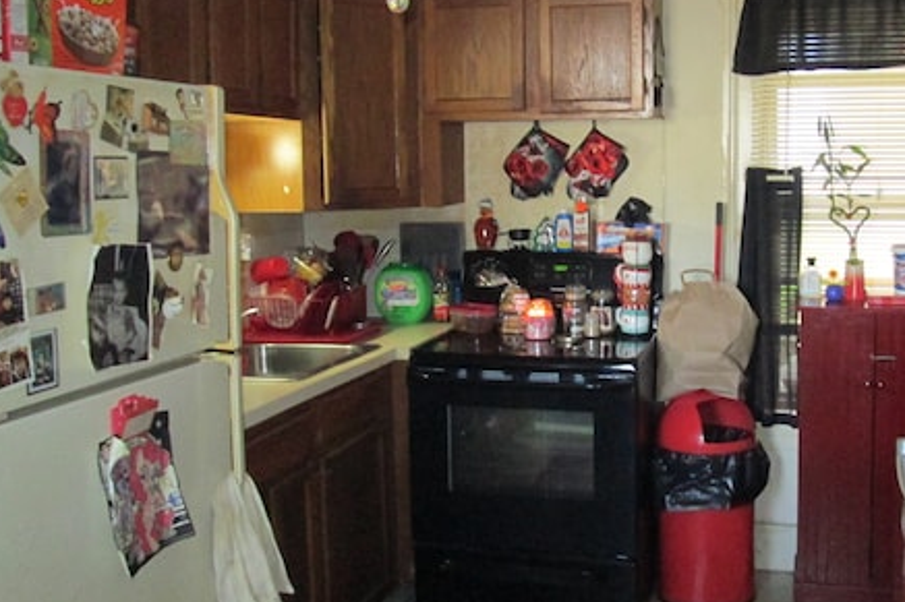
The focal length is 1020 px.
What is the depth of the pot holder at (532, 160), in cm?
388.3
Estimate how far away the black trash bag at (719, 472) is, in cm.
333.4
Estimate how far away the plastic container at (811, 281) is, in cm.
359.6
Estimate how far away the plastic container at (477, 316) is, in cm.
367.2
